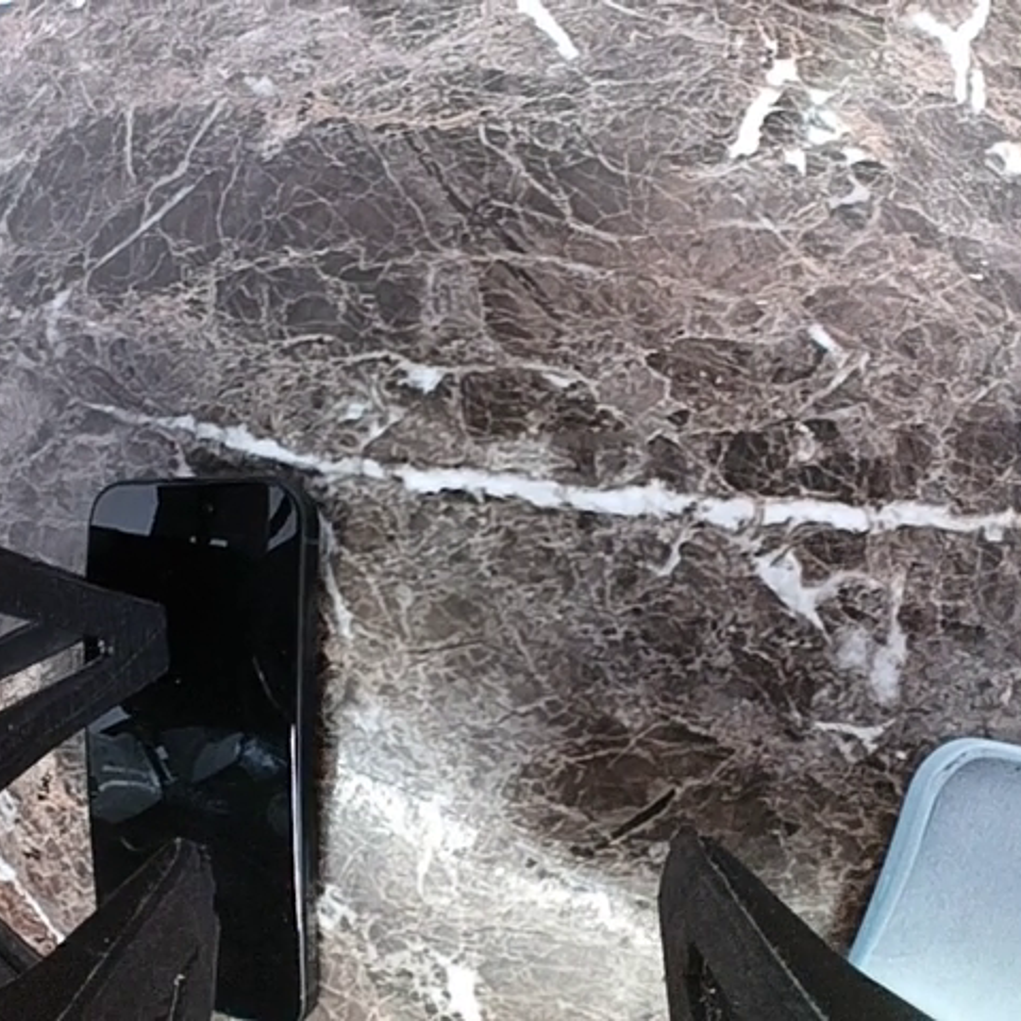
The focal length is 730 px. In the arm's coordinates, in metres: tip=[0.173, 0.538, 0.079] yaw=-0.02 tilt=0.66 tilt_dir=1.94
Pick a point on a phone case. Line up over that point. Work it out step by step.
Phone case: pixel (998, 919)
Spot straight below the gripper: (523, 788)
Error right in the image: about 0.115 m
Error up in the image: about -0.039 m
Image right, in the arm's axes = (cos(yaw), sin(yaw)) = (cos(-0.02), sin(-0.02)) = (1.000, -0.020)
Image up, in the arm's axes = (-sin(yaw), cos(yaw)) = (0.020, 1.000)
Move = error right * image right + error up * image up = 0.115 * (1.000, -0.020) + (-0.039) * (0.020, 1.000) = (0.114, -0.041) m
New position = tip + move = (0.173, 0.538) + (0.114, -0.041) = (0.287, 0.497) m
Distance to move = sqrt(0.114^2 + (-0.041)^2) = 0.121 m
Lined up before moving (within 0.02 m)? 0.121 >= 0.02, so no
